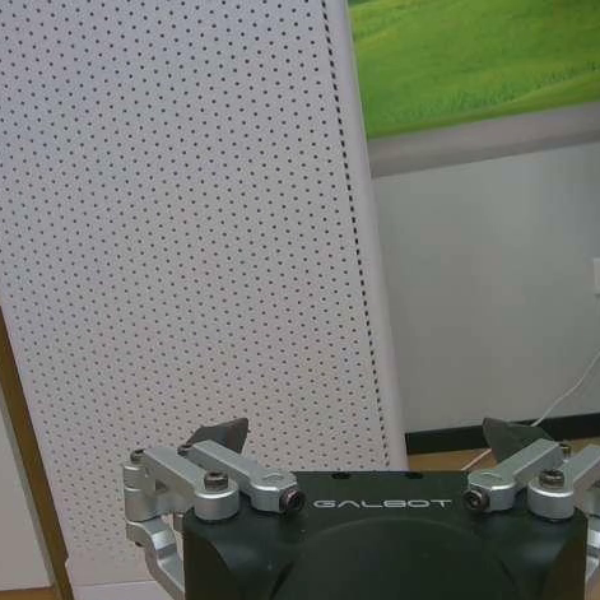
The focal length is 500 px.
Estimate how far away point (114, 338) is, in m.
0.712
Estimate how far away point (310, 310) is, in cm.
68.1
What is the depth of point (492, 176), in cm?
112.6
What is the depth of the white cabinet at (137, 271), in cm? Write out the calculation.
Physical size ≈ 54.0 cm
Opposite edges: (0, 294), (375, 232)
Apparent size = sqrt((375 - 0)^2 + (294 - 232)^2) = 380 px
Depth = focal length * physical size / apparent size = 500 * 54.0 / 380 = 71.1 cm
